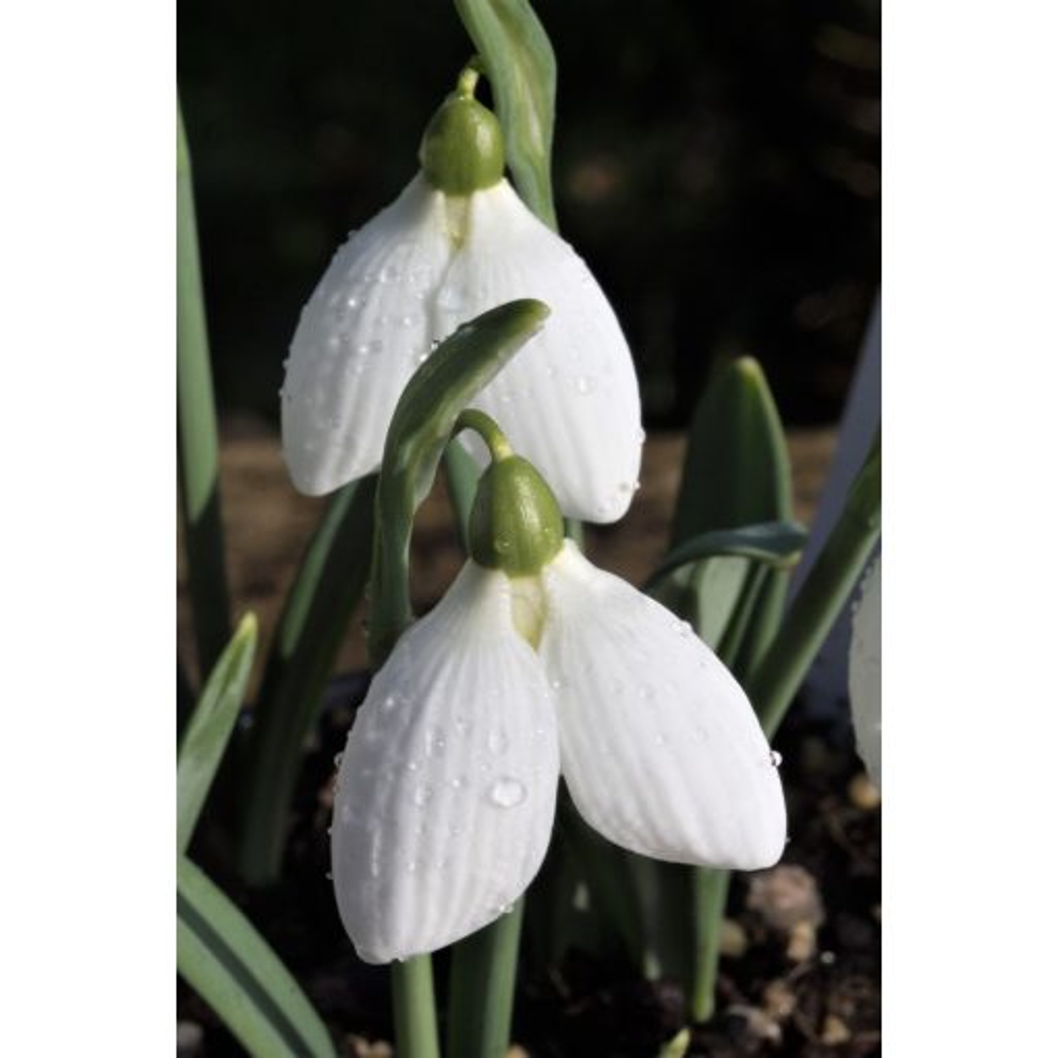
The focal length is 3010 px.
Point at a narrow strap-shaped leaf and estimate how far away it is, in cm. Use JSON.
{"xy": [731, 575], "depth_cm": 25.9}
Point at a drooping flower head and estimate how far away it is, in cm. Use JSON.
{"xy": [536, 725], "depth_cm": 20.0}
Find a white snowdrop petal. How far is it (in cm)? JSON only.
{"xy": [444, 778], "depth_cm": 19.9}
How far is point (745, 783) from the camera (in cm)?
20.4
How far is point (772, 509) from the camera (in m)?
0.271
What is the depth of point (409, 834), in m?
0.200
